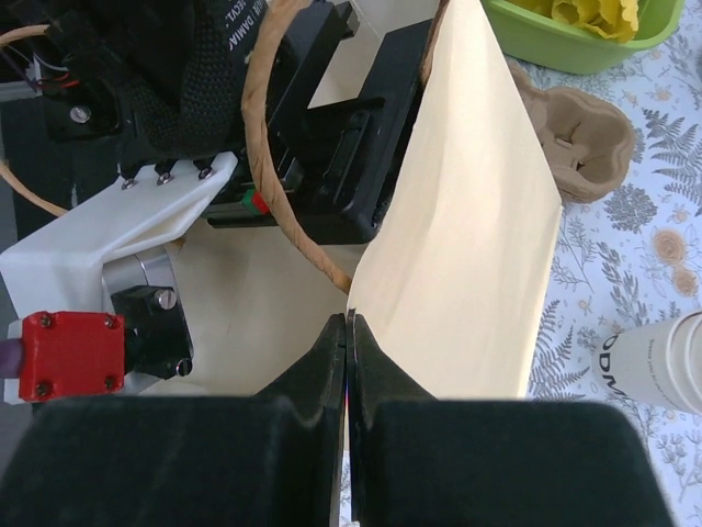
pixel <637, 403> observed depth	43 cm
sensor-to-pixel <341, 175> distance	13 cm
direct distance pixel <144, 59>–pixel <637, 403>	50 cm
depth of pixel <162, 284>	12 cm
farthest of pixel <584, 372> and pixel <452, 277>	pixel <584, 372>
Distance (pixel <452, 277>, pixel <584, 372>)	32 cm
